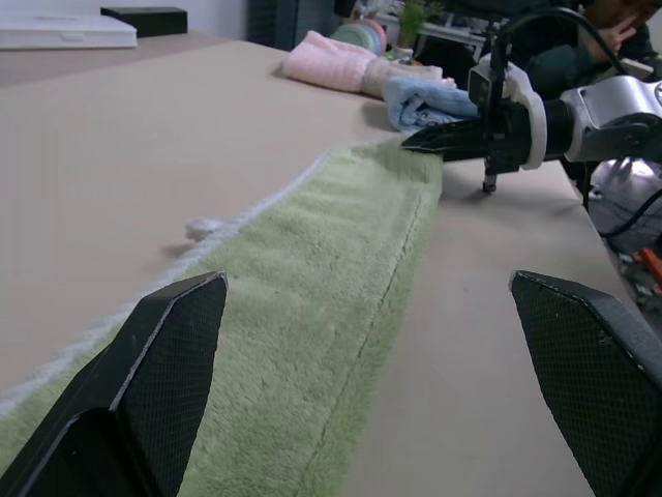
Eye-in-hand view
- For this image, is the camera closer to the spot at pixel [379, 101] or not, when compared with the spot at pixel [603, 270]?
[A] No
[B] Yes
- A
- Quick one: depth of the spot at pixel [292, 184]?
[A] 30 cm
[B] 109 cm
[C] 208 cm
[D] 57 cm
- A
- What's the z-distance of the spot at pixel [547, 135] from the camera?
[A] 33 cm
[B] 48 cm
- A
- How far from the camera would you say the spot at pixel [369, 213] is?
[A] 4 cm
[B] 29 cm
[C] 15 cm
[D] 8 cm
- B
